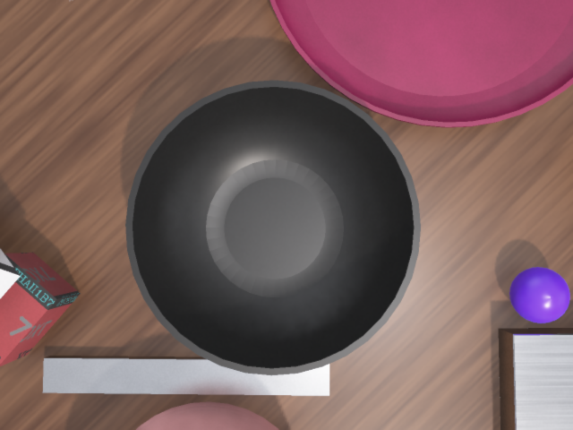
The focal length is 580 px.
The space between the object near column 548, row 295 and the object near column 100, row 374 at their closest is 9.3 centimetres.
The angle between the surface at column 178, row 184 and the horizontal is 52°.
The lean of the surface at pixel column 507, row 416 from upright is 0°.
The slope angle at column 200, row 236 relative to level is 35°.
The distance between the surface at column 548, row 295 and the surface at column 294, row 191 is 12.8 centimetres.
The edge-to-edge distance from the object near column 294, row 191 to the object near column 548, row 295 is 5.9 centimetres.
